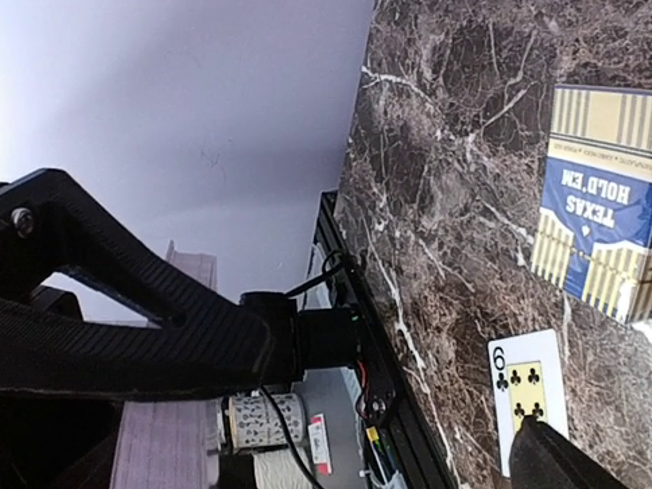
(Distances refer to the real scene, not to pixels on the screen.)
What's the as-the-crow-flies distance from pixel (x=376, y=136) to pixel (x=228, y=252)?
It's about 29.5cm.

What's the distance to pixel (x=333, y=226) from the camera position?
It's about 57.8cm away.

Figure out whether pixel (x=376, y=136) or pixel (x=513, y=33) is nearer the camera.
Going with pixel (x=513, y=33).

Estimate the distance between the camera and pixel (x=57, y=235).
About 9.9cm.

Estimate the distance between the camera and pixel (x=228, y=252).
63.8cm from the camera.

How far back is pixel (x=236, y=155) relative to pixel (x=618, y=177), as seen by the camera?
Pixel (x=236, y=155) is 40.0cm farther back.

